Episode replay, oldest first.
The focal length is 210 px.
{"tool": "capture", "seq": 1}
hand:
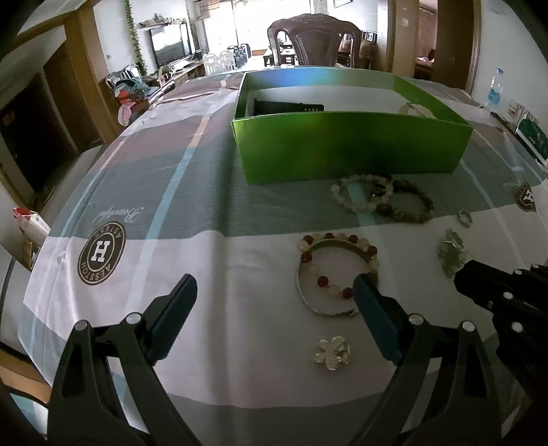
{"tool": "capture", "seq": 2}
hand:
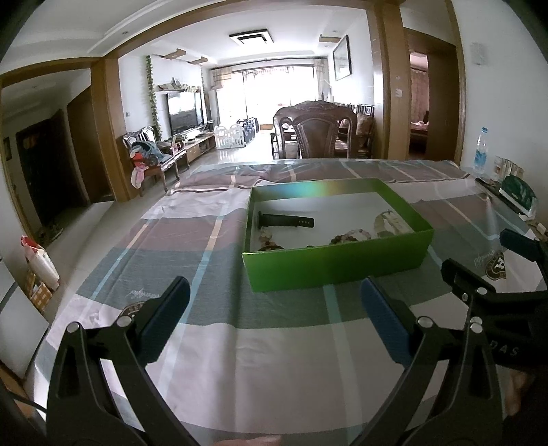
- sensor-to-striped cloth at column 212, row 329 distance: 23 centimetres.
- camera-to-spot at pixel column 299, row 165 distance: 75 centimetres.
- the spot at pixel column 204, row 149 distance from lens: 436 centimetres.
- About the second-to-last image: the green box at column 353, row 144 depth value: 17 centimetres.
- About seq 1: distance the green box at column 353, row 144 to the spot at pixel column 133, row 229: 24 centimetres.
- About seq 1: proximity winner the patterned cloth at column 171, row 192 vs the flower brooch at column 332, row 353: The flower brooch.
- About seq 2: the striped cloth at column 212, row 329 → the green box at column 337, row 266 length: 18 centimetres.
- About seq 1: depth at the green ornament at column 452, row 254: 13 centimetres.
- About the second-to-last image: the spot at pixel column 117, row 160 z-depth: 30 centimetres.
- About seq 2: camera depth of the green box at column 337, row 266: 26 centimetres.
